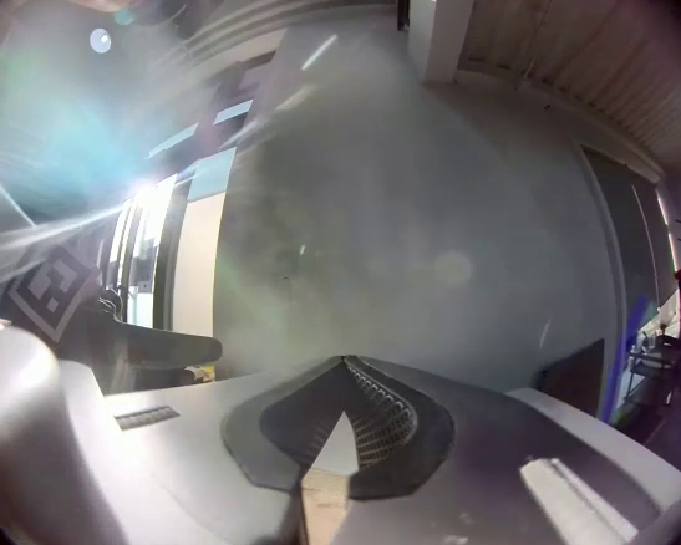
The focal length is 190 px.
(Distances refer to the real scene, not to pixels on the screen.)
distance from the point at (421, 283) to the point at (466, 363) is roughly 0.36 meters
The distance between the camera and the point at (466, 363) comes out to 0.59 meters.
The point at (314, 324) and the point at (214, 270) sit about 0.54 meters from each other.
The camera depth at the point at (214, 270) is 0.80 meters.
From the lens, the point at (311, 274) is about 0.75 meters away.
